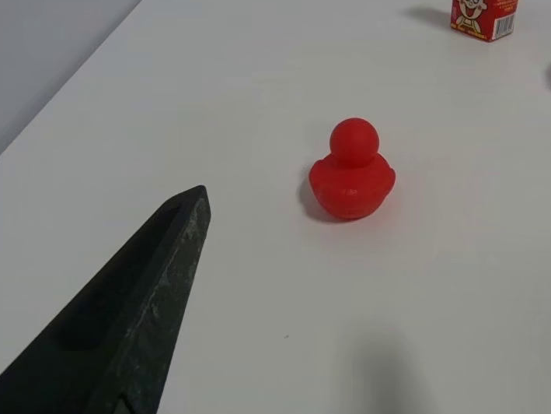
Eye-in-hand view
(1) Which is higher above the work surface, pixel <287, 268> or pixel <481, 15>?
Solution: pixel <481, 15>
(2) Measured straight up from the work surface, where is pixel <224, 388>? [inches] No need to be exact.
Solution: 0 inches
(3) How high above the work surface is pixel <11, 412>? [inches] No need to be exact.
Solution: 5 inches
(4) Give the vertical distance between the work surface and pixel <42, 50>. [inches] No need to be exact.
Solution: 1 inch
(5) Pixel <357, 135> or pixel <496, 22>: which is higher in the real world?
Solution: pixel <357, 135>
